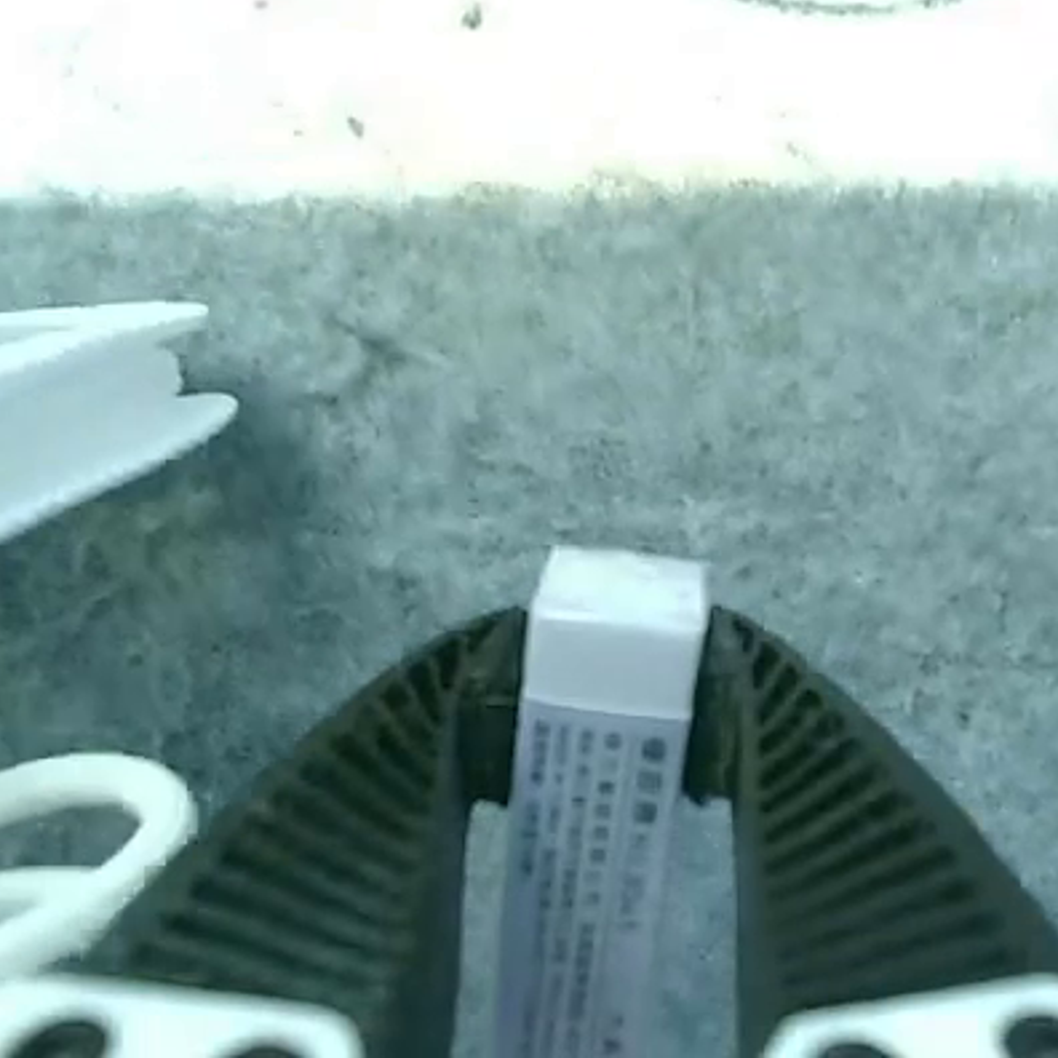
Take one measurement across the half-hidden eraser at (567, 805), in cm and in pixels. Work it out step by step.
Real size ≈ 1.6 cm
Opposite edges: (510, 797), (671, 820)
Size in the image = √((671 − 510)² + (820 − 797)²) = 163 px
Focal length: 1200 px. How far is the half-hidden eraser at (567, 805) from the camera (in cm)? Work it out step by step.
Distance from the camera = focal length × real size / size in the image = 1200 × 1.6 / 163 = 11.8 cm
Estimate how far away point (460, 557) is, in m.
0.202
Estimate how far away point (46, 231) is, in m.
0.220
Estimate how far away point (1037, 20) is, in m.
0.199
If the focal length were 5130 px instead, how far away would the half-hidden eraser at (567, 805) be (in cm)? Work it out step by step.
Distance from the camera = focal length × real size / size in the image = 5130 × 1.6 / 163 = 50.4 cm
